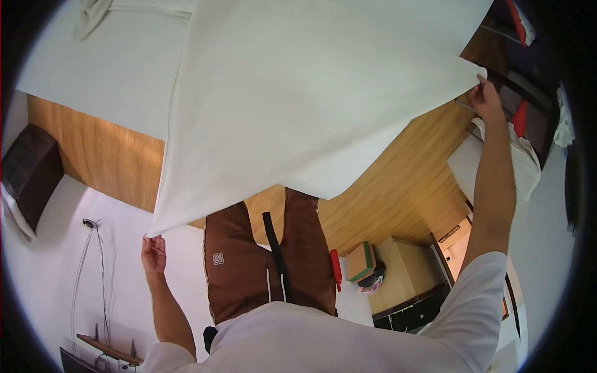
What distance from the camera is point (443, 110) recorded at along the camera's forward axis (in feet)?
2.698

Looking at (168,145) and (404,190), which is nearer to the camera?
(168,145)

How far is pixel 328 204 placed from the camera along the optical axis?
1384 mm

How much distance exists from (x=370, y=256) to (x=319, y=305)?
1.521 metres

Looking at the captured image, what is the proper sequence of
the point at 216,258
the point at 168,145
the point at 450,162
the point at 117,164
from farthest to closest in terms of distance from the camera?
1. the point at 450,162
2. the point at 117,164
3. the point at 216,258
4. the point at 168,145

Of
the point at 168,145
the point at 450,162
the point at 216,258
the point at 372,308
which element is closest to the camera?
the point at 168,145

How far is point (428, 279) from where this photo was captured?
5.367 ft

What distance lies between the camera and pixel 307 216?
2.116 ft

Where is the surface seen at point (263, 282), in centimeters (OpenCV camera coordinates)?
(-6.2, 22.6, 41.5)

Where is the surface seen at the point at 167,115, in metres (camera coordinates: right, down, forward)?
(-0.225, -0.134, 0.280)

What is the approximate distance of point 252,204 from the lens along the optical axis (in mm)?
1207

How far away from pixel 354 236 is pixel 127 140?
2.012 m

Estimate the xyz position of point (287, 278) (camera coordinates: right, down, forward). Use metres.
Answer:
(-0.004, 0.222, 0.431)

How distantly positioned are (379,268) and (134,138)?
2.359 metres

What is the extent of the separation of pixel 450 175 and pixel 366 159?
5.860 feet

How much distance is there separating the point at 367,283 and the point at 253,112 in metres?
2.110

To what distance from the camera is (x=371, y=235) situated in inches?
71.30

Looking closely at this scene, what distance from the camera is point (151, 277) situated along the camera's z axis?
38.6 centimetres

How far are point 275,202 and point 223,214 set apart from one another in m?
0.780

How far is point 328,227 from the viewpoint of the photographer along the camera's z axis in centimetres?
157.6

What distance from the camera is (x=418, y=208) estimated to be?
166.0cm

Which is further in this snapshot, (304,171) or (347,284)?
(347,284)
